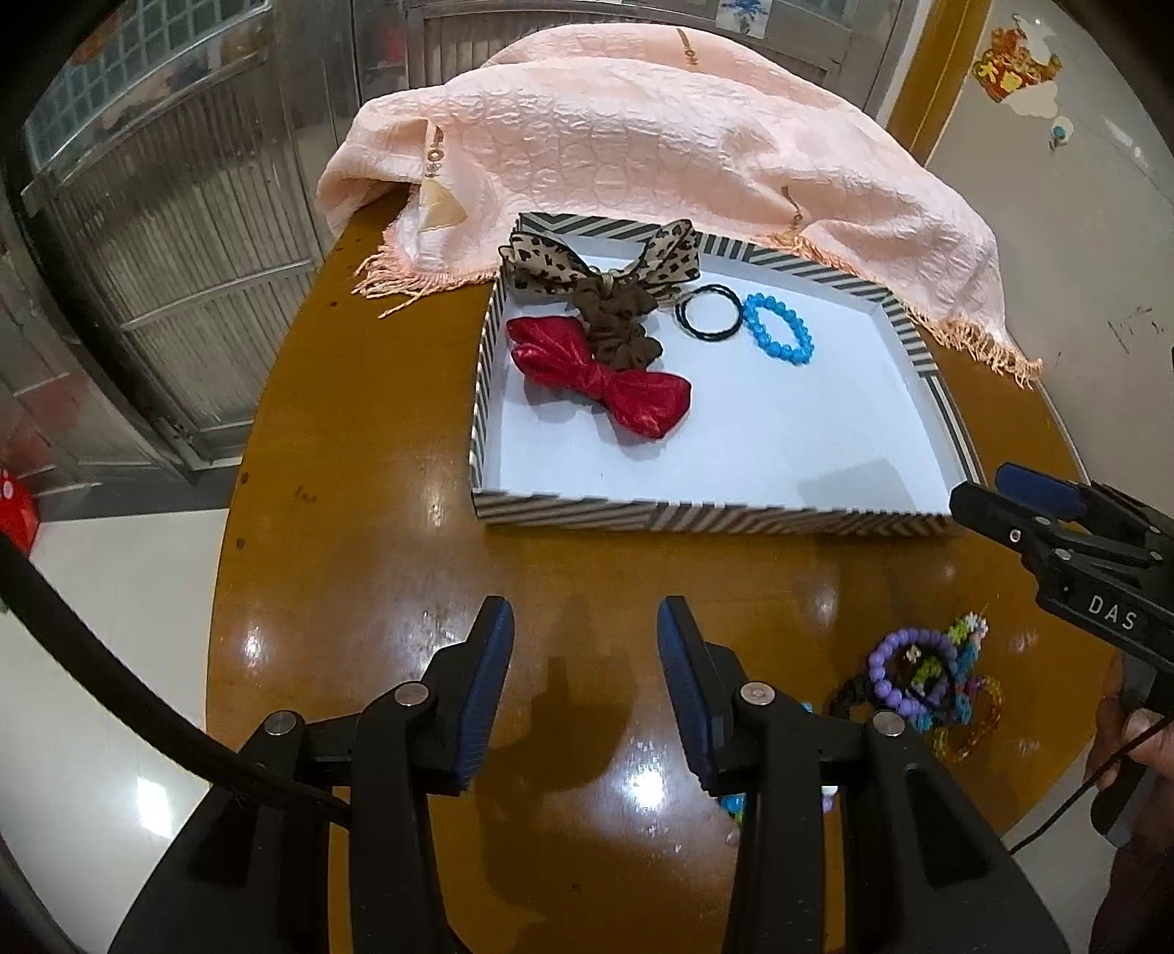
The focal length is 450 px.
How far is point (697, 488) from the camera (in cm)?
23.2
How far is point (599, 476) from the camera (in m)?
0.23
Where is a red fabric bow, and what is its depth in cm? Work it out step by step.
Location: (646, 402)
Edges: (506, 326), (682, 416)
Size in pixels = sqrt((682 - 506)^2 + (416 - 326)^2) = 198 px
Physical size ≈ 11.1 cm
Distance from the camera = focal length * physical size / size in pixels = 450 * 11.1 / 198 = 25.2 cm
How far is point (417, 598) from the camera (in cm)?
19.4
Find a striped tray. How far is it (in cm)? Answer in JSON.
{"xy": [853, 442], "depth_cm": 26.3}
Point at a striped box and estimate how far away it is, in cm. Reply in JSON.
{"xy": [495, 505], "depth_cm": 18.7}
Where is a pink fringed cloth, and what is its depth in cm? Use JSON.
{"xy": [621, 120], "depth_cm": 26.8}
